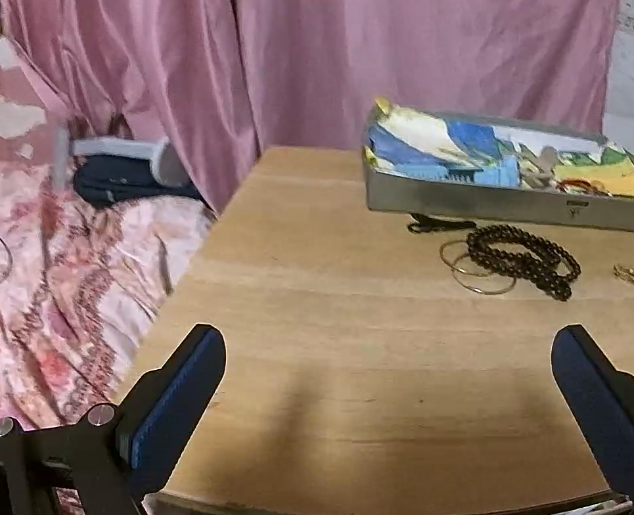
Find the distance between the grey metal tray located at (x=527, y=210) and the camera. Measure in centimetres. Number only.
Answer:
30.3
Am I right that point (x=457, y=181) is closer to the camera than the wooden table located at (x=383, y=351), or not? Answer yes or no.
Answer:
no
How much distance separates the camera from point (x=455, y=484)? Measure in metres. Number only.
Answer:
0.137
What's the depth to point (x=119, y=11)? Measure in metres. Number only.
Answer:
0.811
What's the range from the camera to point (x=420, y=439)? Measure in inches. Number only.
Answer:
6.2
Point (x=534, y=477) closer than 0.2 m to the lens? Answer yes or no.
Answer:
yes
